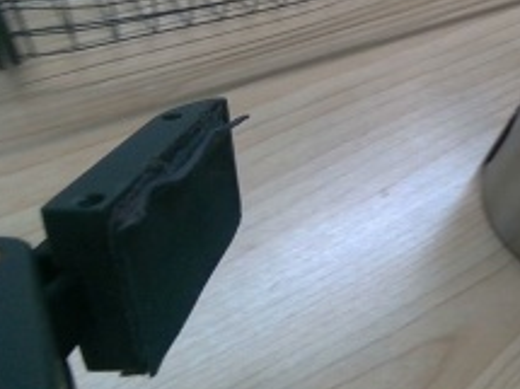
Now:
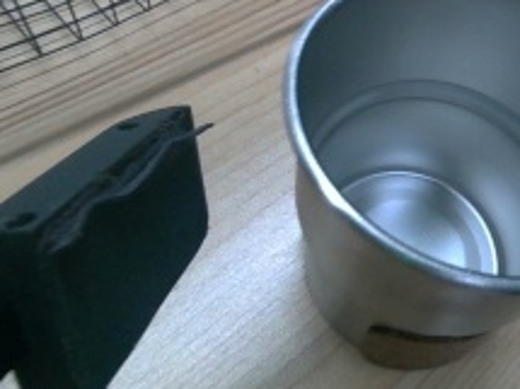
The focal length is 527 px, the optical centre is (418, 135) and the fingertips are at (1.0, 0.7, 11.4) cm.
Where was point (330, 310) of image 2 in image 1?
[510, 228]
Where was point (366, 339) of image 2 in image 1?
out of view
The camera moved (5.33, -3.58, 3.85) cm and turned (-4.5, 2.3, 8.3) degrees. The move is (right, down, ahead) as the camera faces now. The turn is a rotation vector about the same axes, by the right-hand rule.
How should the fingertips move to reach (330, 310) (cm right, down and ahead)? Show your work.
Same point in image 1: (510, 228)
Lens distortion: small
Without the rotation = (510, 228) rotated by (4.5, -2.3, -8.3) degrees = (497, 173)
Disparity in x = 497 - 330 = 167 px
Pixels from centre = 497 - 418 = 79 px
Depth = (focal length · move right - pixels from centre · move ahead) / disparity = (527 · 5.33 - 79 · 3.85) / 167 = (2808.91 - 304.15) / 167 = 2504.76 / 167 = 15.0 cm
Right of the camera = (x - centre x) · depth / focal length = (330 - 418) · 15.0 / 527 = -2.5 cm
Down from the camera = (y - centre y) · depth / focal length = (310 - 135) · 15.0 / 527 = 5.0 cm
Offset = (right, down, depth) - fingertips = (-2.5, 5.0, 15.0) - (1.0, 0.7, 11.4) = (-3.5, 4.3, 3.6) cm
Would closing now pinch that exact spot? no
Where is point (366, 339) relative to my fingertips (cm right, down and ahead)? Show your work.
Same point in image 1: out of view, so can't triangulate
Estimated depth ≈ 13.8 cm
Right of the camera = (x - centre x) · depth / focal length = (366 - 418) · 13.8 / 527 = -1.4 cm
Down from the camera = (y - centre y) · depth / focal length = (339 - 135) · 13.8 / 527 = 5.3 cm
Offset = (right, down, depth) - fingertips = (-1.4, 5.3, 13.8) - (1.0, 0.7, 11.4) = (-2.4, 4.6, 2.4) cm
Would closing now pinch that exact spot? no
